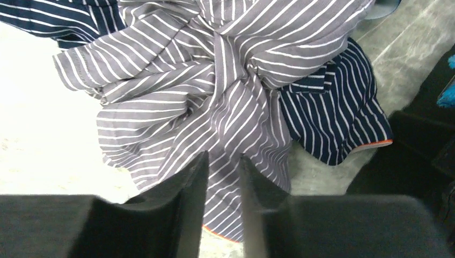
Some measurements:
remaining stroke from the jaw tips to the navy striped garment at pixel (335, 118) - 0.038 m
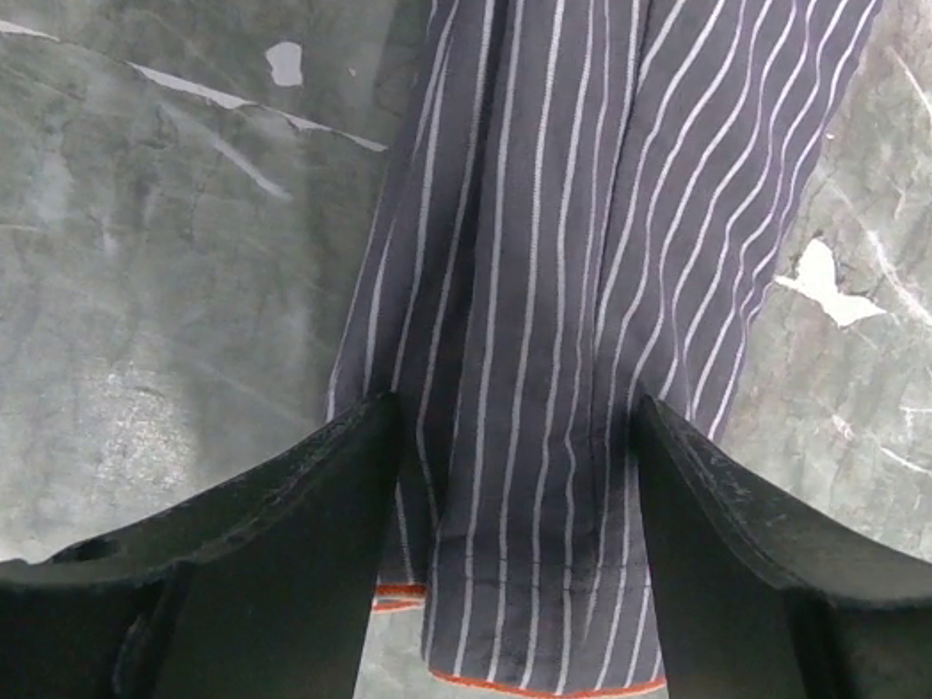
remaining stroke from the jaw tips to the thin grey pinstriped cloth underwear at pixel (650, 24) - 0.045 m
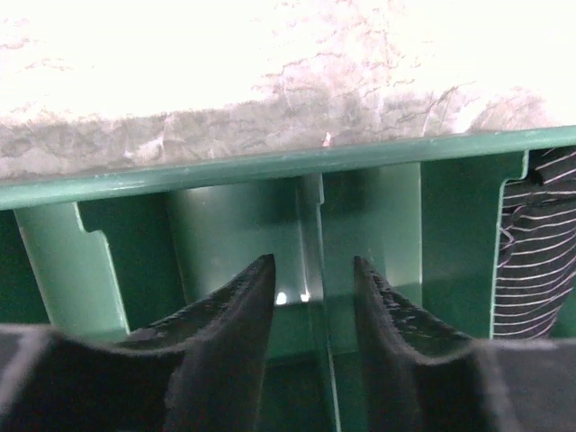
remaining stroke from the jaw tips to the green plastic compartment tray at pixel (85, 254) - 0.012 m
